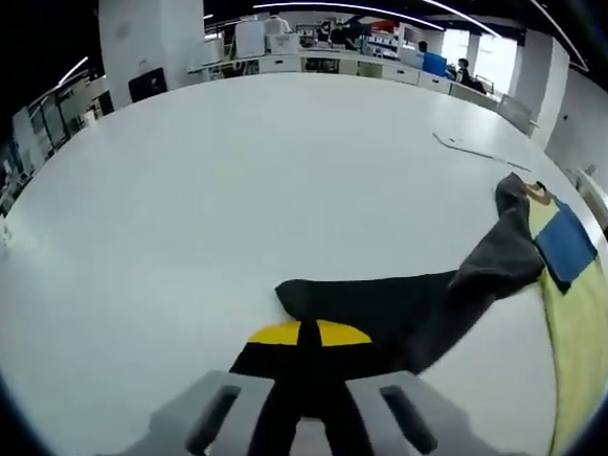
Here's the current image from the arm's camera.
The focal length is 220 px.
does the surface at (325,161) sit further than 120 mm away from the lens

yep

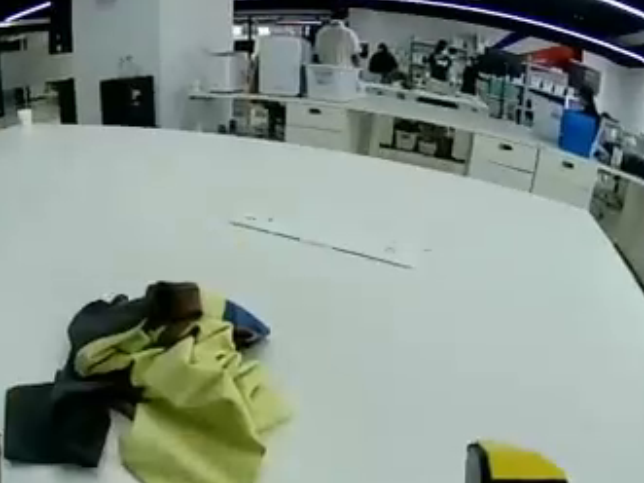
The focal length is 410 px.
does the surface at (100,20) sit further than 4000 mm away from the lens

nope

